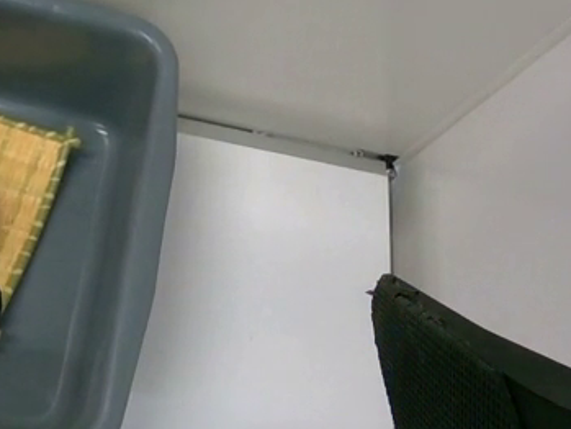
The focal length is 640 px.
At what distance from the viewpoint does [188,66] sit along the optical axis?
62.4cm

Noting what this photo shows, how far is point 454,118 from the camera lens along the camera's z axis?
687mm

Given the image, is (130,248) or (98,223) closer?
(130,248)

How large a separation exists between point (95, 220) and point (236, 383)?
0.207 m

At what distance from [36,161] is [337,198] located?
0.325m

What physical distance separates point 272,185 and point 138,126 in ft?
0.589

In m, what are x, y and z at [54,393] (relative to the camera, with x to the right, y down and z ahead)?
(-0.202, 0.157, 0.544)

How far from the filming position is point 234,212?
674 millimetres

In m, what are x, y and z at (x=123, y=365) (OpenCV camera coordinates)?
(-0.113, 0.105, 0.439)

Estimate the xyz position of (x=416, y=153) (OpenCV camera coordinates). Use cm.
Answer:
(14.7, -7.0, 75.3)

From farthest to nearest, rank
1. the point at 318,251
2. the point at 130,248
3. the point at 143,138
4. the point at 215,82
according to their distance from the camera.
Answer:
the point at 318,251, the point at 215,82, the point at 143,138, the point at 130,248

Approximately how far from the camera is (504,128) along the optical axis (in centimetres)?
61.6

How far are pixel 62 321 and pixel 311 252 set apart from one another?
0.872ft

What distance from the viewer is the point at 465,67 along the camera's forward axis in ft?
1.993

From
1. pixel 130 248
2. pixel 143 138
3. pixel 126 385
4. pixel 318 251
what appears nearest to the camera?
pixel 126 385

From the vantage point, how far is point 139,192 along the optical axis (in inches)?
19.21

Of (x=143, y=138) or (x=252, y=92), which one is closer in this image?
(x=143, y=138)

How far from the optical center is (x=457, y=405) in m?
0.101

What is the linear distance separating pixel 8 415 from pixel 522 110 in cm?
52.1

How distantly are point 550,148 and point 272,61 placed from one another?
0.253 metres

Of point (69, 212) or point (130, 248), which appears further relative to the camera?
point (69, 212)

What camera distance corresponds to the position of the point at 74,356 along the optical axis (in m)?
0.556

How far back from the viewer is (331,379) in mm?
653
